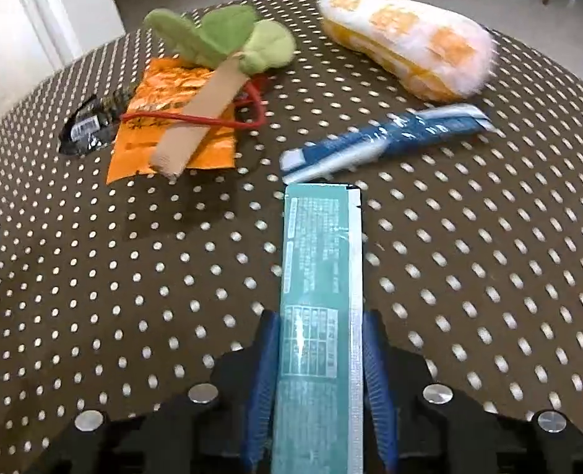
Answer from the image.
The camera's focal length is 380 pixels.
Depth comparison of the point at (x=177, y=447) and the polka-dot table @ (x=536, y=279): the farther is the polka-dot table @ (x=536, y=279).
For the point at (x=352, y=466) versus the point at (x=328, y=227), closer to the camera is the point at (x=352, y=466).
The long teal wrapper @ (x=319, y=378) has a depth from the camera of 12.1 cm.
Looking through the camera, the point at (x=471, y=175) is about 16.3 cm away.
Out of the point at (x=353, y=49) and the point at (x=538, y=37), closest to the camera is the point at (x=353, y=49).
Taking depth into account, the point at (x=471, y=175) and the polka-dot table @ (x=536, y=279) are 5.8 cm apart.
